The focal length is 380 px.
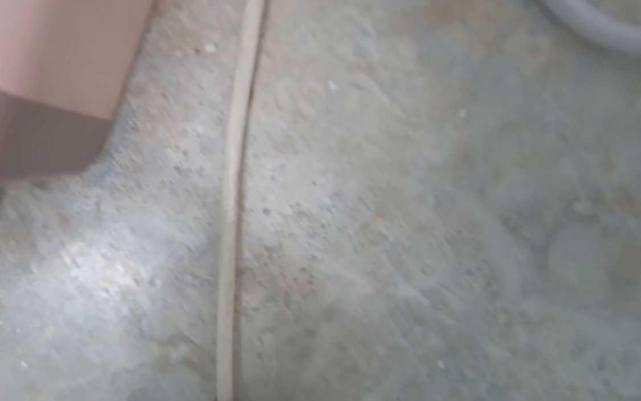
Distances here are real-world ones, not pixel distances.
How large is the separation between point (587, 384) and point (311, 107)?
8.9 centimetres

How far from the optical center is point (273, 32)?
0.084 metres

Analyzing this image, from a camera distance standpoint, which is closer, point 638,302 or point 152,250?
point 152,250

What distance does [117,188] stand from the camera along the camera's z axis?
3.19 inches

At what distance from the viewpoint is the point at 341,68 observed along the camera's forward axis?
88 mm

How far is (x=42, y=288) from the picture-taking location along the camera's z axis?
0.081 metres

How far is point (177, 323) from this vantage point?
0.289 ft

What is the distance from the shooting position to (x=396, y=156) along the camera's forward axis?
93 millimetres

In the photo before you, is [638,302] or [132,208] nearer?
[132,208]

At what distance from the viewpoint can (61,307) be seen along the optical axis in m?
0.082

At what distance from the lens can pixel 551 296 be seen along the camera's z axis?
0.104 metres

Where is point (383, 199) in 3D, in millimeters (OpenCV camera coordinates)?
(13, 0, 93)

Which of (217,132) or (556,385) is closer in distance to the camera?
(217,132)

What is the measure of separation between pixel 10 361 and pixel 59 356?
0.013 meters

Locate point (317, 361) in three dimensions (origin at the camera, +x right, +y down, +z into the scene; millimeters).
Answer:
(-2, 37, 96)

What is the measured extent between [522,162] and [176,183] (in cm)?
7.7

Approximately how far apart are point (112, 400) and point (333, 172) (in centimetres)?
7.6

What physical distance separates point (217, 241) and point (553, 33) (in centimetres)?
8.3

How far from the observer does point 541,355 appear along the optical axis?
0.106 metres

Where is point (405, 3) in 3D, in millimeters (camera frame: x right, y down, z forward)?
(16, -39, 88)

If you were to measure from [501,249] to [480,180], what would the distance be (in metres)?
0.016
